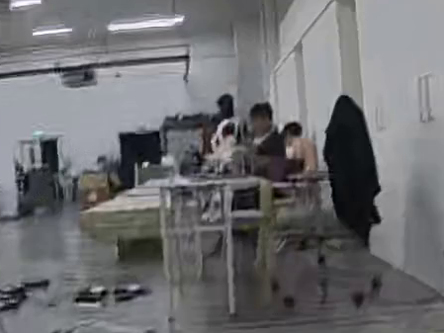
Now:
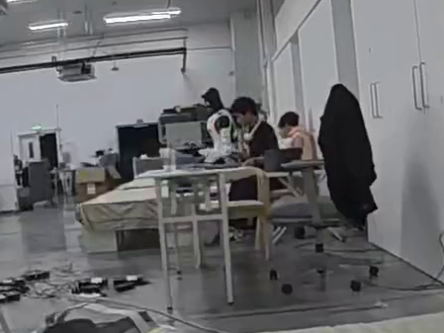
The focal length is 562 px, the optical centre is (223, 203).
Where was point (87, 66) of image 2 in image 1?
[90, 73]
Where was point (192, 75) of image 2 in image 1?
[194, 83]
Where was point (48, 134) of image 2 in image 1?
[50, 140]
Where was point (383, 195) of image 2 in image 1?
[386, 207]
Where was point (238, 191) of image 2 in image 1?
[241, 201]
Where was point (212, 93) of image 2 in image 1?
[224, 100]
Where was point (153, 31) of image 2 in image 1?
[156, 38]
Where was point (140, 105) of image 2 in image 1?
[143, 112]
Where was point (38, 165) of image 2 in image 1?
[39, 171]
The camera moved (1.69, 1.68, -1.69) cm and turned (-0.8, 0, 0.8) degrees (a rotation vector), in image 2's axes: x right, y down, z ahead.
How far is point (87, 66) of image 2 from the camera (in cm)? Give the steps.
In image 1: (90, 73)
Lens distortion: too large to triangulate
Depth by eye ≈ 580.6 cm
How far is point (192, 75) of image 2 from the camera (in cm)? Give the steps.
In image 1: (194, 83)
Lens distortion: small
Without the rotation = (194, 83) rotated by (0.8, 0, -0.8) degrees = (192, 75)
Shift in x = 192 − 192 = 0 px, too small to triangulate
Depth by eye ≈ 599.6 cm
